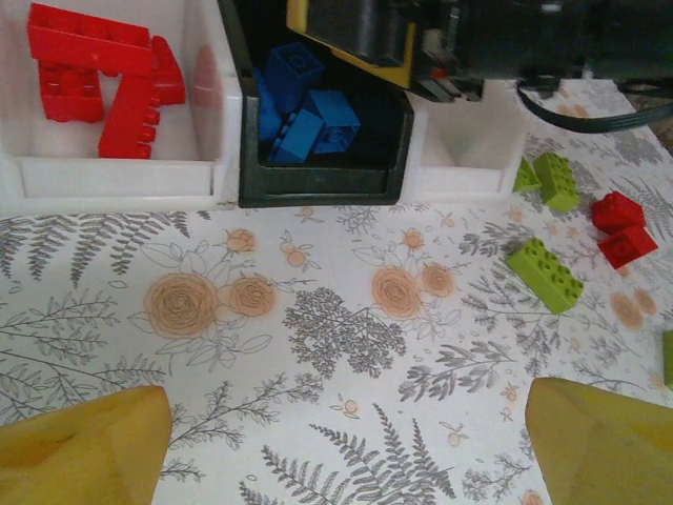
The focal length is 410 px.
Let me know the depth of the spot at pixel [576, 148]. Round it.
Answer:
It's about 0.53 m away.
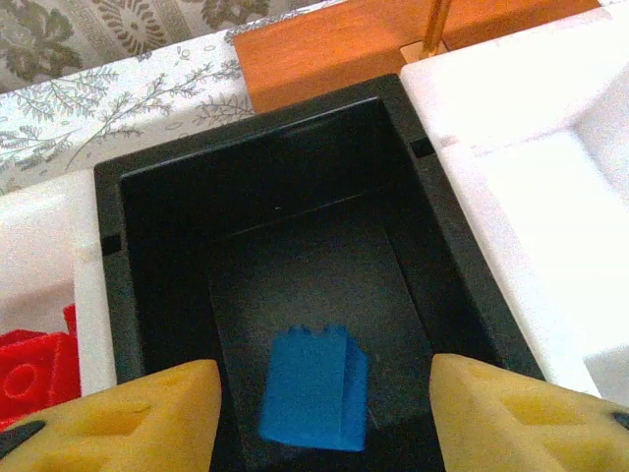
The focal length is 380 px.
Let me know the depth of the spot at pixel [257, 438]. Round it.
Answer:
It's about 0.17 m away.
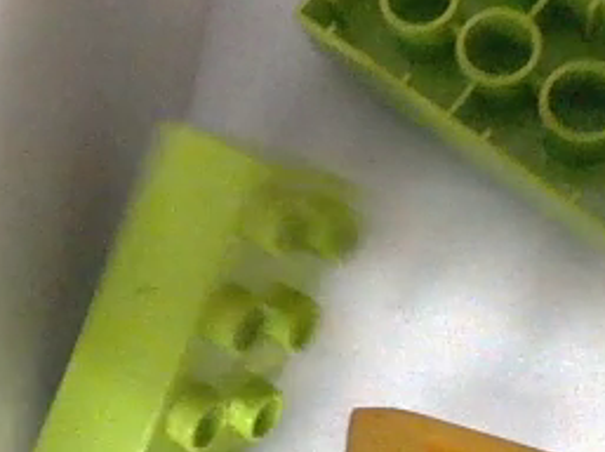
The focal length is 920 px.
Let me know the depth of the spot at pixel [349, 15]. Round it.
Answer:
It's about 0.16 m away.
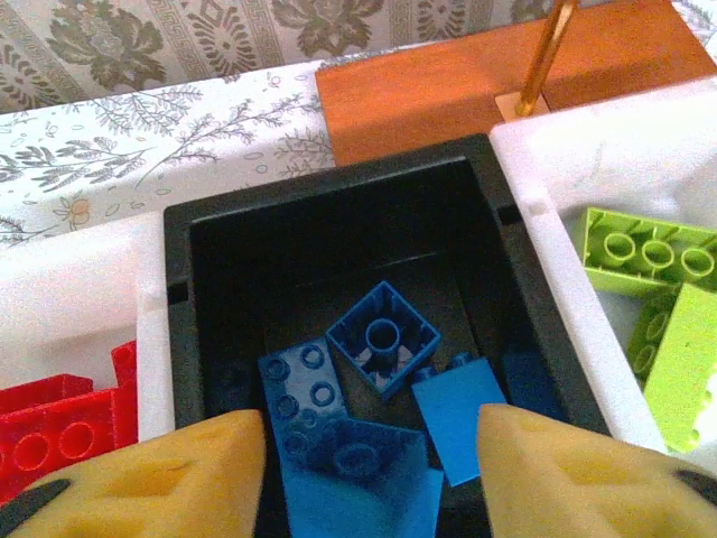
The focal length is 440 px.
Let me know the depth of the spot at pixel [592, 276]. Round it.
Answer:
It's about 0.19 m away.
